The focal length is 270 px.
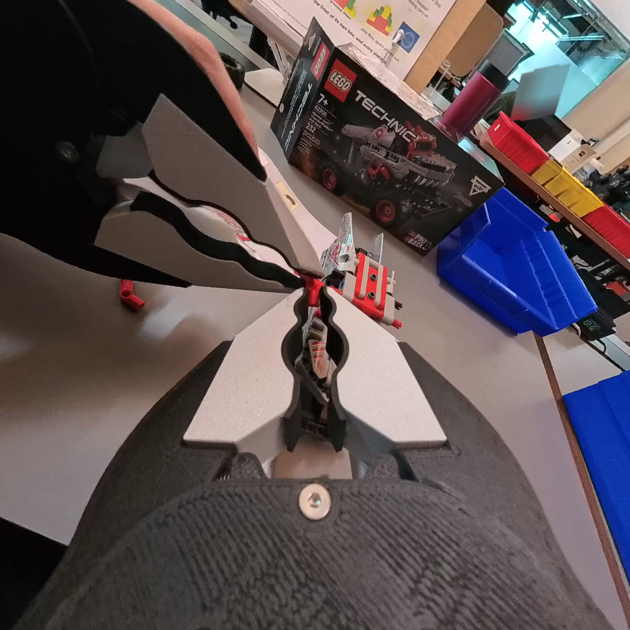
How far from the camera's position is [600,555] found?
0.277m

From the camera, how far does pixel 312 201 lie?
1.229 feet

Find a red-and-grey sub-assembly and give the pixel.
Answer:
(365, 288)

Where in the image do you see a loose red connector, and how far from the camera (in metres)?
(131, 297), 0.184 metres

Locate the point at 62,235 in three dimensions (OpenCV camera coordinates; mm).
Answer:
(-98, -31, 105)

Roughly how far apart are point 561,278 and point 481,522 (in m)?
0.582

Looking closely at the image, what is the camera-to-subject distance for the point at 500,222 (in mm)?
591

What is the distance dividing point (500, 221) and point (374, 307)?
1.931 feet

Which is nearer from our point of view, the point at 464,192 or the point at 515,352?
the point at 464,192

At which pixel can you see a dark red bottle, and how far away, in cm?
(473, 97), 46.2 cm

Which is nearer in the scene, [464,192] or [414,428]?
[414,428]

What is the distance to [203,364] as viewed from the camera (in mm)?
85

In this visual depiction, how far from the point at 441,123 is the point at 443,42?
13.9 cm

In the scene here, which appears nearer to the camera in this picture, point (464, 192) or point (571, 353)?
point (464, 192)

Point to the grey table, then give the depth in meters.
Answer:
[496, 389], 0.347 meters

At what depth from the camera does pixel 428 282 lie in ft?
1.342

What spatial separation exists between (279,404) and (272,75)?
700 mm

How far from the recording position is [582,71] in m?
4.751

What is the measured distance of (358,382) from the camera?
0.260 feet

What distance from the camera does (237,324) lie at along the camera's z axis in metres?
0.221

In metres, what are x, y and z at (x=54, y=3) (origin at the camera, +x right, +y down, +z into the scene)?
(-0.064, -0.077, 0.066)
